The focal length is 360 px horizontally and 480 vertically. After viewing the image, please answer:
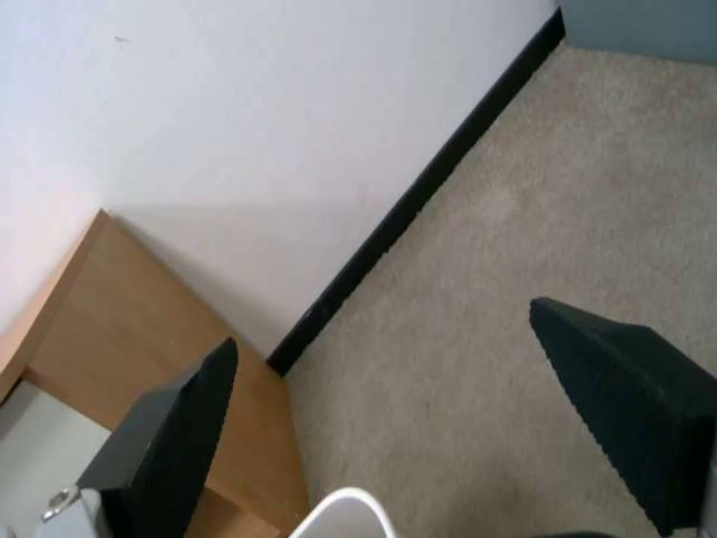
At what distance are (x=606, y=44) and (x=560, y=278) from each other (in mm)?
372

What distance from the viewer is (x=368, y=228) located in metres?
0.749

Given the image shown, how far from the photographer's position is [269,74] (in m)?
0.592

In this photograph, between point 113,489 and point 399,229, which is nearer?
point 113,489

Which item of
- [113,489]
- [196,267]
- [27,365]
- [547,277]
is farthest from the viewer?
[196,267]

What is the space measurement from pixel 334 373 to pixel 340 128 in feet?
1.139

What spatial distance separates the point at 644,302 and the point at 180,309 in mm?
663

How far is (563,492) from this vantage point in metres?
0.400

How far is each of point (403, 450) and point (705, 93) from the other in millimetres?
570

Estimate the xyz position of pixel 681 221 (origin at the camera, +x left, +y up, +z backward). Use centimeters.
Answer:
(-40.4, 4.8, -44.6)

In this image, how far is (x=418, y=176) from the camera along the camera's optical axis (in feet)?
2.439

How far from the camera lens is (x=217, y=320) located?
0.684m

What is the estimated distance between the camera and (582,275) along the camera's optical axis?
0.495 metres

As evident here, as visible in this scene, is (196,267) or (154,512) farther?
(196,267)

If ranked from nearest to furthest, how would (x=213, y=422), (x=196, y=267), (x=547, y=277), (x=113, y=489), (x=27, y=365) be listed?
(x=113, y=489) → (x=213, y=422) → (x=27, y=365) → (x=547, y=277) → (x=196, y=267)

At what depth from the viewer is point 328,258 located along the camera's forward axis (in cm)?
74.3

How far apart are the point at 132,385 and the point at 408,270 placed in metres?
0.474

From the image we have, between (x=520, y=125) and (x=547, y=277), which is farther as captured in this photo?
(x=520, y=125)

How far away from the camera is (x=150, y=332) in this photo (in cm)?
50.0

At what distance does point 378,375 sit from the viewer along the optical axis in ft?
2.090

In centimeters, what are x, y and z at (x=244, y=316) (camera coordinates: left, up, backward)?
(22.7, -6.6, -72.6)

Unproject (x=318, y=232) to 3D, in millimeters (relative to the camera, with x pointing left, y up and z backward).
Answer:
(78, 58, -716)

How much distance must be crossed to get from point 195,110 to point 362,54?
0.940 ft
